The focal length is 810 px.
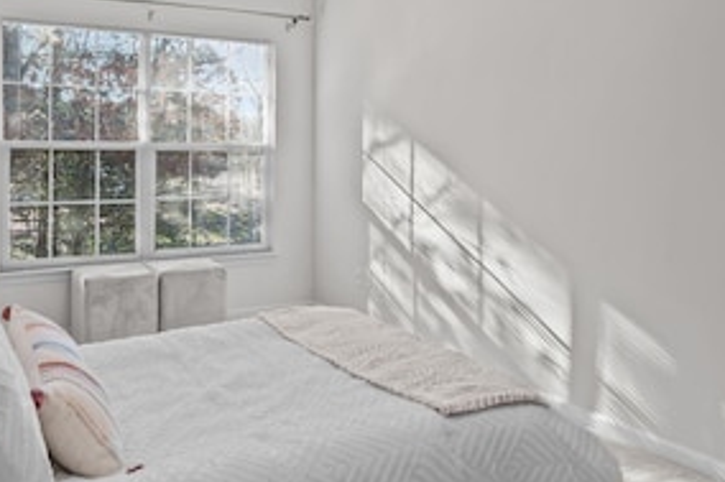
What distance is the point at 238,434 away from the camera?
216 centimetres

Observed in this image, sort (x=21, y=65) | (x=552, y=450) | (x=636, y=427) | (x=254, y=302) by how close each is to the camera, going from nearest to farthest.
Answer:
1. (x=552, y=450)
2. (x=636, y=427)
3. (x=21, y=65)
4. (x=254, y=302)

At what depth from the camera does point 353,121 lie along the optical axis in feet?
16.4

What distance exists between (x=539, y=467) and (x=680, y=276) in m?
1.21

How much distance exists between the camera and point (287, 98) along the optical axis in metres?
5.34

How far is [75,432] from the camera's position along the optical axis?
6.41 ft

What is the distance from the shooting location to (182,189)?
509cm

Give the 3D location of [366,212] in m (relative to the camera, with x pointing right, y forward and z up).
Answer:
(0.02, 4.95, 0.18)

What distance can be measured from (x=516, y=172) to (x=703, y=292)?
3.42 feet

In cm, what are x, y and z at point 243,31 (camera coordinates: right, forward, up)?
(-76, 512, 135)

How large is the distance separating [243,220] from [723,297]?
10.5ft

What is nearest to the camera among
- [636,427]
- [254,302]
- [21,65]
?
[636,427]

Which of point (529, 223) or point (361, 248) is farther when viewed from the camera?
point (361, 248)

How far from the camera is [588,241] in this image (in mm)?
3450

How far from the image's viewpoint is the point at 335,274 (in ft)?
17.5

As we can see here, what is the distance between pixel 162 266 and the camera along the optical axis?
4759mm

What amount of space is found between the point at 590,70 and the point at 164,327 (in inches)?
106

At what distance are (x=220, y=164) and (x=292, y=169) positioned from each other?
0.48 metres

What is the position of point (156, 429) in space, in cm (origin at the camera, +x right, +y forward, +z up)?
(-55, 226, -49)

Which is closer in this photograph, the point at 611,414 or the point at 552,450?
the point at 552,450

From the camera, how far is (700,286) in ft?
9.96

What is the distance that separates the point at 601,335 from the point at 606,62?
1.13m
